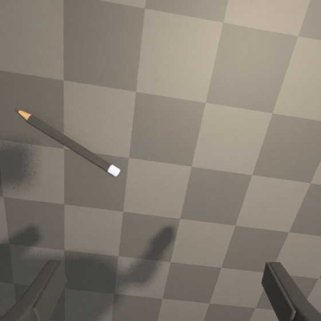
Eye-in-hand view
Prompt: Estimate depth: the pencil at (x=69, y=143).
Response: It's 19.2 centimetres away.

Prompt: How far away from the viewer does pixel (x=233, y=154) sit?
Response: That's 20.5 centimetres.

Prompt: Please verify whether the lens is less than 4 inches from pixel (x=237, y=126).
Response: No.

